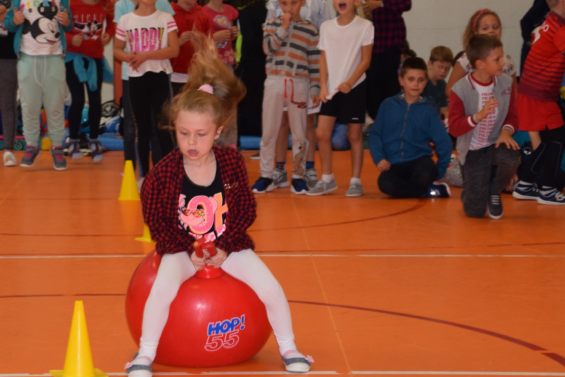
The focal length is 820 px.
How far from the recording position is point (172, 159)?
3095 millimetres

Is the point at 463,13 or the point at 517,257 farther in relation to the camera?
the point at 463,13

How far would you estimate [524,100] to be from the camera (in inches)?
248

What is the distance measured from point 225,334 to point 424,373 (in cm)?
73

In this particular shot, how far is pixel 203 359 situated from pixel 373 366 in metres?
0.63

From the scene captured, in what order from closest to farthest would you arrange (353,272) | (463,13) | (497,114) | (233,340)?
(233,340) → (353,272) → (497,114) → (463,13)

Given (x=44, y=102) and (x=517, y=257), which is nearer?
(x=517, y=257)

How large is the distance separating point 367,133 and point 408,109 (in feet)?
13.1

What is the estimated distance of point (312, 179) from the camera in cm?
680

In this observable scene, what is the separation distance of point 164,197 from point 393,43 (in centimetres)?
540

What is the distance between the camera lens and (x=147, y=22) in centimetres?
650

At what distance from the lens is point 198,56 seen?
3649mm

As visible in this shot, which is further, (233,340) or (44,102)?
(44,102)

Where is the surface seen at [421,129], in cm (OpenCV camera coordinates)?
(111, -47, 659)

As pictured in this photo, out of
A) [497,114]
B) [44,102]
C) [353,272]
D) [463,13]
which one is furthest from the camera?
[463,13]

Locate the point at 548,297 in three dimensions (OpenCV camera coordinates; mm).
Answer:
(1267, 519, 3995)

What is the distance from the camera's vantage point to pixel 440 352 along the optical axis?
10.6 ft

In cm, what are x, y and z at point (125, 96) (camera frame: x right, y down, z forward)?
(-136, -80, 701)

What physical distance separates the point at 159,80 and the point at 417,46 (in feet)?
19.2

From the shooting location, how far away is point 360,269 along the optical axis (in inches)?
176

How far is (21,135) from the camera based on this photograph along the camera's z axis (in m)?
9.77

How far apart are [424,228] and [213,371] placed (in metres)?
2.85

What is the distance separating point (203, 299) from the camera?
293 cm
